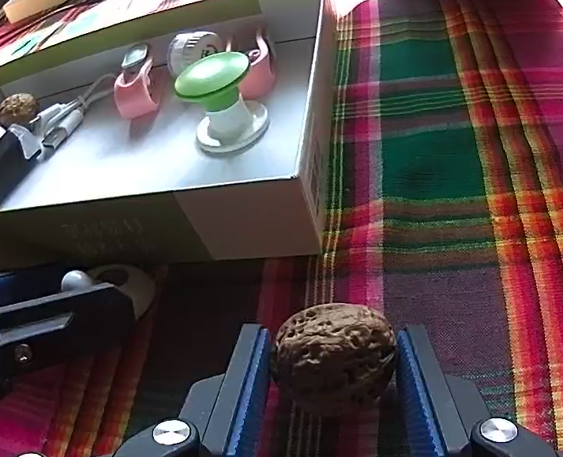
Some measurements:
(1) Determine whether the point at (225, 335) is positioned at a distance of less than 0.3 m from the camera. True or false?
Solution: true
(2) depth of the point at (516, 350)
Solution: 0.120 m
(3) What's the z-distance of the point at (80, 125) from the camera?
Solution: 0.255 m
